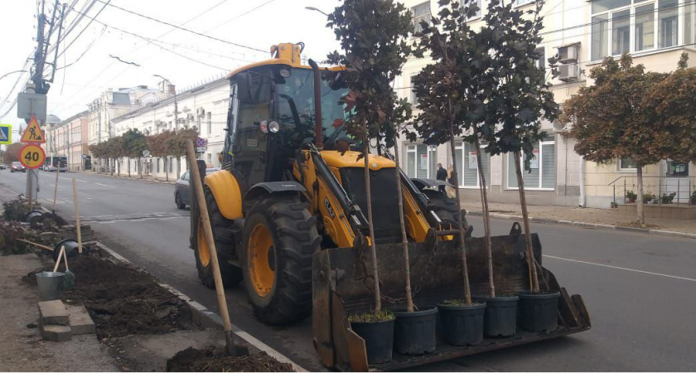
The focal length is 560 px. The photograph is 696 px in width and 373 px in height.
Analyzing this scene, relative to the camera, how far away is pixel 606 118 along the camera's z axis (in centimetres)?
1628

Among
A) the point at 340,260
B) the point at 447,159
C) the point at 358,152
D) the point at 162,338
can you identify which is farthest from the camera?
the point at 447,159

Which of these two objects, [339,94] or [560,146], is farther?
[560,146]

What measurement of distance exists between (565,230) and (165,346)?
44.1 ft

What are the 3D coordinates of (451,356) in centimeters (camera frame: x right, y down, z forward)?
(88, 145, 473)

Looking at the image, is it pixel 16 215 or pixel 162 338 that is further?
pixel 16 215

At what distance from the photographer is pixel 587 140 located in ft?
54.7

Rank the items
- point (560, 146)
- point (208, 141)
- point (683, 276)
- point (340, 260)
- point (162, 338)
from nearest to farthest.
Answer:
point (340, 260) → point (162, 338) → point (683, 276) → point (560, 146) → point (208, 141)

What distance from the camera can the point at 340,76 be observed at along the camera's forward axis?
512cm

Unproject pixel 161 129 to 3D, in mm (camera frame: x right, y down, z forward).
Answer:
(-20066, -6096, 59875)

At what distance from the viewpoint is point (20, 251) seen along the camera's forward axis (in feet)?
34.5

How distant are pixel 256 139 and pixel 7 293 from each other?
152 inches

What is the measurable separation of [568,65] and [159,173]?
161ft

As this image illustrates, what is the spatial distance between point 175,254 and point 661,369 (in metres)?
9.05

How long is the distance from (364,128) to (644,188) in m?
17.7

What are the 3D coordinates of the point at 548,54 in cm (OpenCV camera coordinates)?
(808, -531, 2241)

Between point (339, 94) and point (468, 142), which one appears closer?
point (468, 142)

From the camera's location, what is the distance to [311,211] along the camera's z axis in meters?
6.43

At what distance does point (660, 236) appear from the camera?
1504cm

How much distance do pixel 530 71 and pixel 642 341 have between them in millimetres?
2955

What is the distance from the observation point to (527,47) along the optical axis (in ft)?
16.9

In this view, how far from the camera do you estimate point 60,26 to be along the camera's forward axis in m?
16.9

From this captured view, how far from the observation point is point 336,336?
15.1 feet
